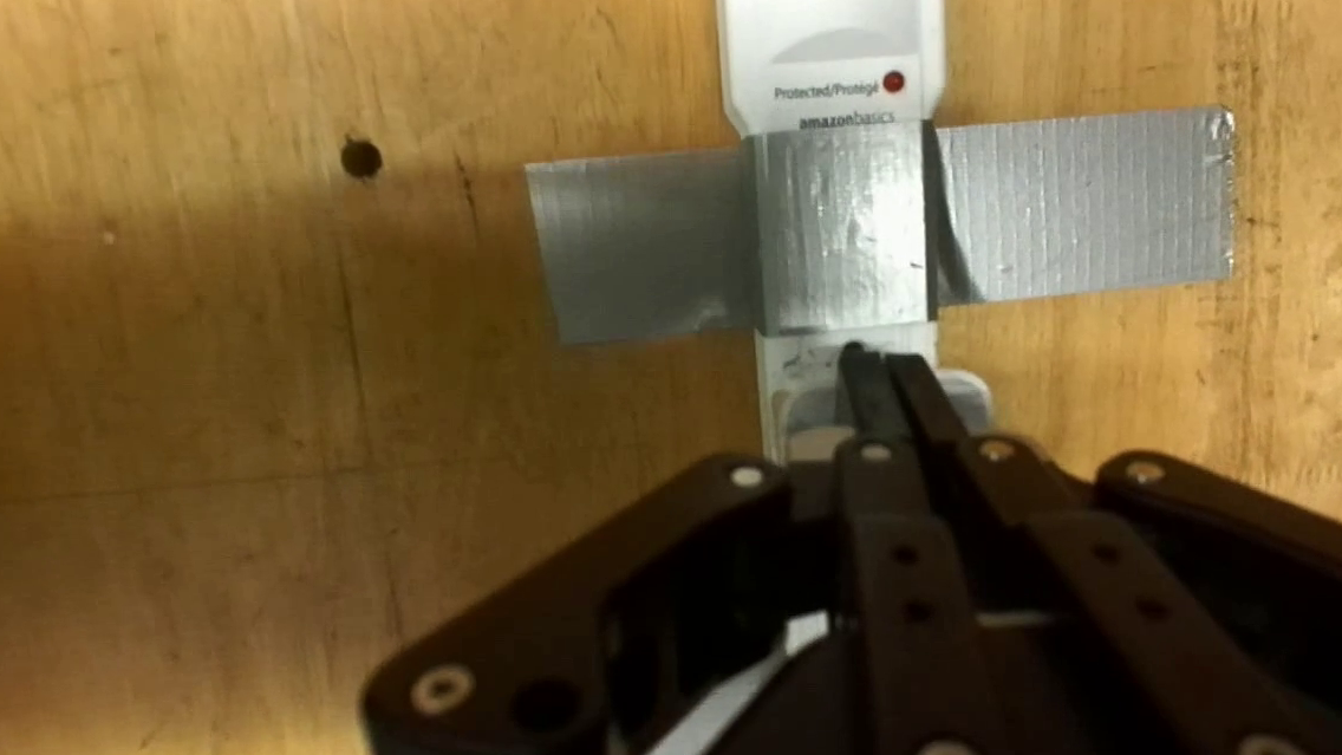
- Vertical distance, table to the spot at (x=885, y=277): 2.8 centimetres
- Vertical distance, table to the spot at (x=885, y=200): 2.8 centimetres
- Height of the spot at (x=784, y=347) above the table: 2.5 centimetres
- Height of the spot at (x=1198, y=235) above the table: 0.0 centimetres
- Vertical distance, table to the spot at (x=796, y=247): 2.7 centimetres
